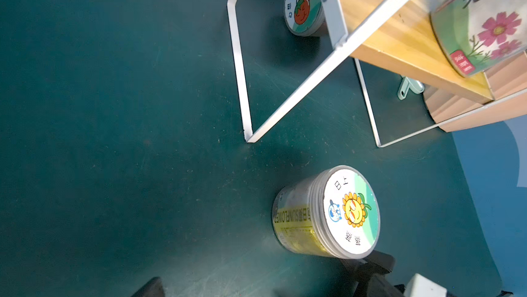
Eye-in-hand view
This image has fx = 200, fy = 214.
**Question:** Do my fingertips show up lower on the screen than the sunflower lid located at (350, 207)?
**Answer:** Yes.

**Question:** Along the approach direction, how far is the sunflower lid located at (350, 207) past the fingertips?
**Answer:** 3.1 in.

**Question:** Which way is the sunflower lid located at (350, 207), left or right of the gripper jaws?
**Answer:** Right.

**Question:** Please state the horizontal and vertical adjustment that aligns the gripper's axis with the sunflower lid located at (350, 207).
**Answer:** Right: 2.9 in and down: 1.1 in.

